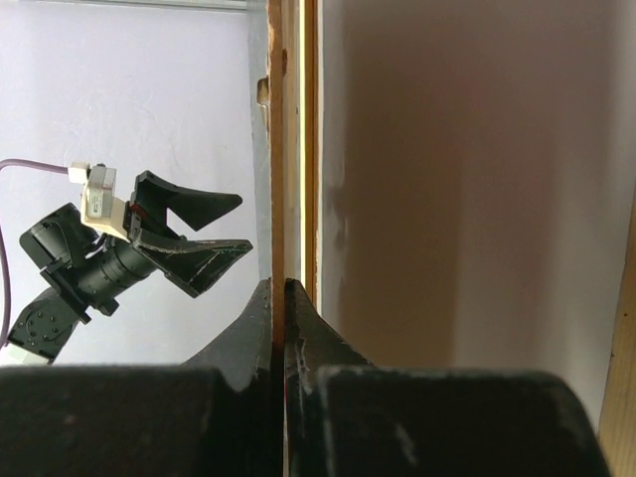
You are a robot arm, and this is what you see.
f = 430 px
So how far away from us is pixel (413, 310) in this picture?
A: 26.1 cm
B: 17.8 cm
A
distance camera pixel (546, 135)
A: 10.2 cm
B: 6.4 cm
C: 16.3 cm
D: 25.8 cm
C
From where this photo was taken, how far away is pixel (23, 22)?
A: 37.1 cm
B: 74.2 cm
B
What depth does the camera see pixel (10, 317) at?
A: 124.2 cm
B: 47.5 cm
C: 76.8 cm
C
What is the Euclidean distance between pixel (556, 113) and pixel (546, 135), in centimeters?
0.8 cm
Which one's nearer, pixel (556, 113) or pixel (11, 37)?
A: pixel (556, 113)
B: pixel (11, 37)
A
